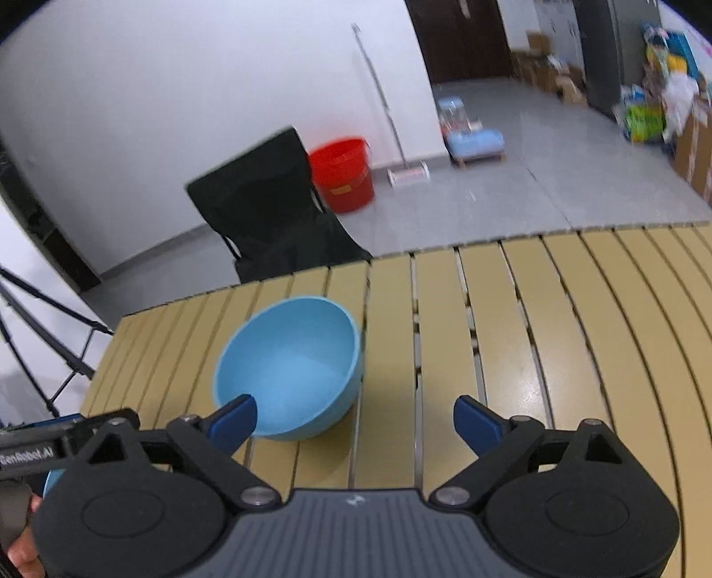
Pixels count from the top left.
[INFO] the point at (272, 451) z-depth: 31.3 cm
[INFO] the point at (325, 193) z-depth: 144.3 cm
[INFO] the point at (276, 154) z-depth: 82.8 cm
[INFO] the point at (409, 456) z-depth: 26.6 cm
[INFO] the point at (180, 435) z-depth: 7.7 cm
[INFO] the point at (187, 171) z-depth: 163.7 cm
